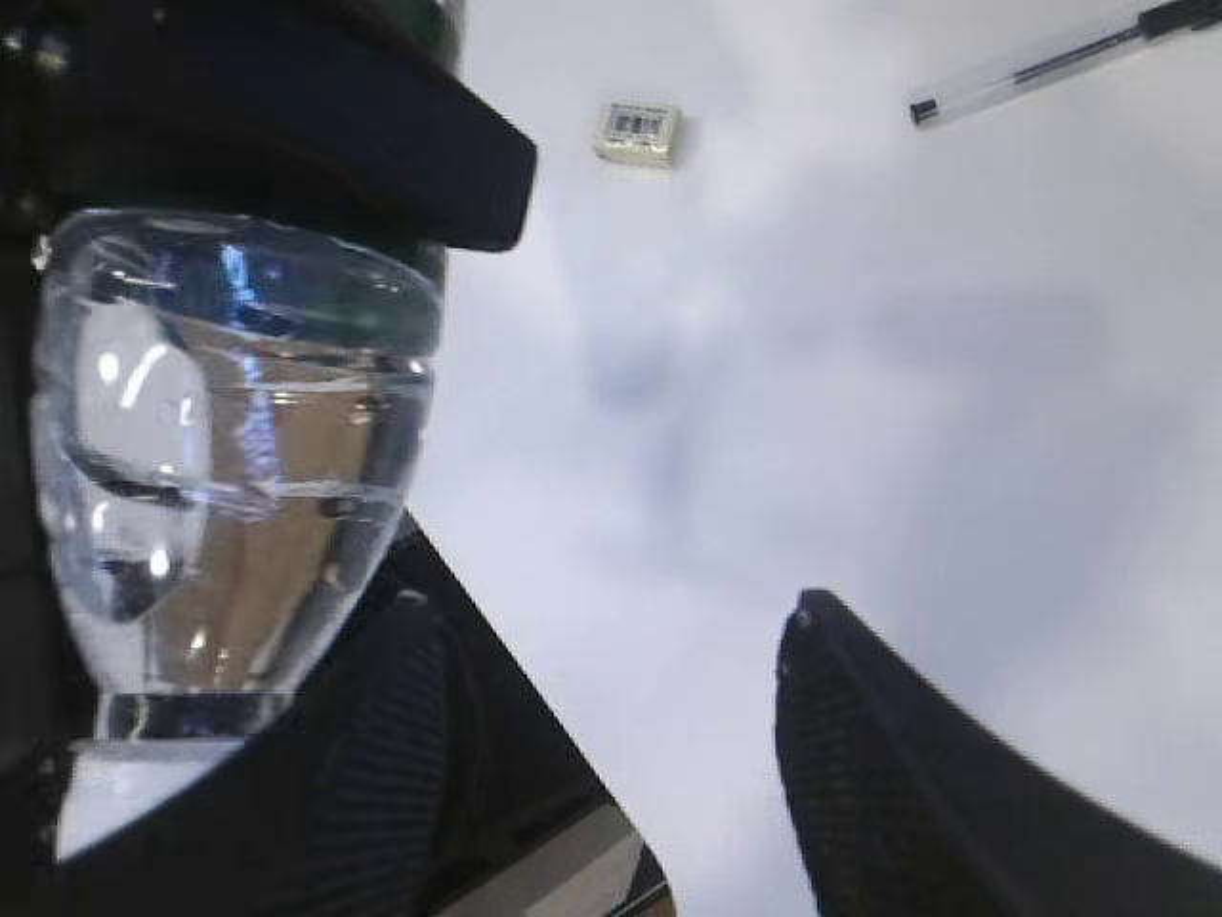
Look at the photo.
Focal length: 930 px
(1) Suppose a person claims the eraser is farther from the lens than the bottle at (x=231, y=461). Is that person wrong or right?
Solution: right
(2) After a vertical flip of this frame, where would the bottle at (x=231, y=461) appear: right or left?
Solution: left
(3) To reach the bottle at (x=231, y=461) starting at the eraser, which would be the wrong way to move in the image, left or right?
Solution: right
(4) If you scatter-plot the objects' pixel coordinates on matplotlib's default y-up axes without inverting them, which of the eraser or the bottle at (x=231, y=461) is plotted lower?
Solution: the eraser
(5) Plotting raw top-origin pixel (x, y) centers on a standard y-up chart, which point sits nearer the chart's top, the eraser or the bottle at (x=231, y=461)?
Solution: the bottle
